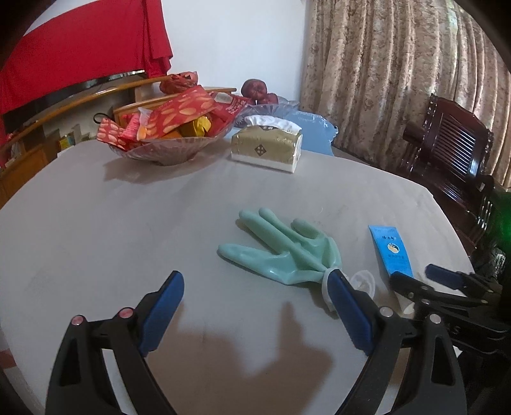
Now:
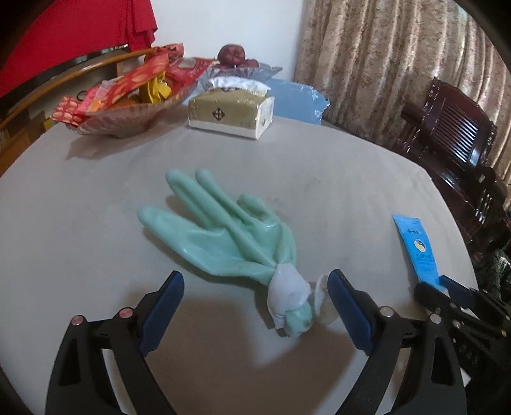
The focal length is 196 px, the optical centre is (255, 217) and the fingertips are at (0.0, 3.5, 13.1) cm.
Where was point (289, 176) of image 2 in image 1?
[325, 204]
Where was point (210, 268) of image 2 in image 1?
[284, 280]
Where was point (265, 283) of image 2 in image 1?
[319, 282]
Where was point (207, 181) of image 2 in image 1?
[270, 217]
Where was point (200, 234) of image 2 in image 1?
[273, 258]
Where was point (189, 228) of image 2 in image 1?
[265, 256]
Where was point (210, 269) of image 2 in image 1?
[284, 281]
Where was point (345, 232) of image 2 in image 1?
[371, 243]
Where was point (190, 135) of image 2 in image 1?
[234, 167]
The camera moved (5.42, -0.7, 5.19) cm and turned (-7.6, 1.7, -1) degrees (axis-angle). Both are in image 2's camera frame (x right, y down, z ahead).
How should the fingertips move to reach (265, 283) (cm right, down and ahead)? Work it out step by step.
Match in image 1: (319, 282)
Lens distortion: too large to triangulate
Depth by eye ~ 11.8 cm
Right of the camera ~ 0.6 cm
Down from the camera ~ 4.2 cm
From the fingertips = (right, down, depth) - fingertips = (0.6, 4.2, 11.8) - (0.0, 3.5, 13.1) = (0.6, 0.7, -1.3) cm
Would closing now pinch that exact spot? yes
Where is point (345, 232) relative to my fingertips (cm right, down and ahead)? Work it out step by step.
Match in image 1: (371, 243)
Lens distortion: too large to triangulate
Depth by eye ~ 16.9 cm
Right of the camera ~ 8.3 cm
Down from the camera ~ 1.4 cm
From the fingertips = (right, down, depth) - fingertips = (8.3, 1.4, 16.9) - (0.0, 3.5, 13.1) = (8.3, -2.1, 3.8) cm
Would closing now pinch that exact spot? no
